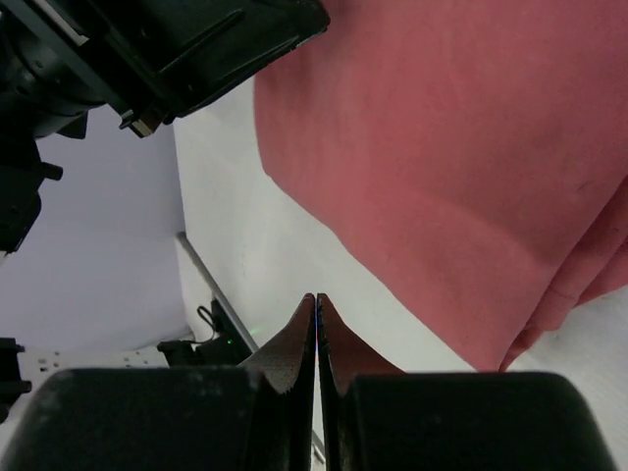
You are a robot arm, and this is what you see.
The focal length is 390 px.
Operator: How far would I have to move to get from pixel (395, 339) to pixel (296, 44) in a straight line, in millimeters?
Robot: About 220 mm.
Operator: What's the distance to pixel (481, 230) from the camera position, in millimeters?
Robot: About 189 mm.
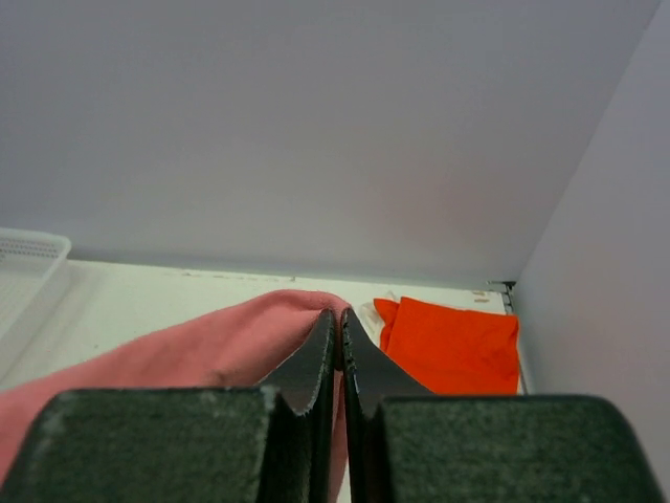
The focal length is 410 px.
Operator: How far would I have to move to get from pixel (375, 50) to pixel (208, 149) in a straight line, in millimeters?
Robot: About 322 mm.
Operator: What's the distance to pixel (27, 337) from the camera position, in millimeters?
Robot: About 754 mm.
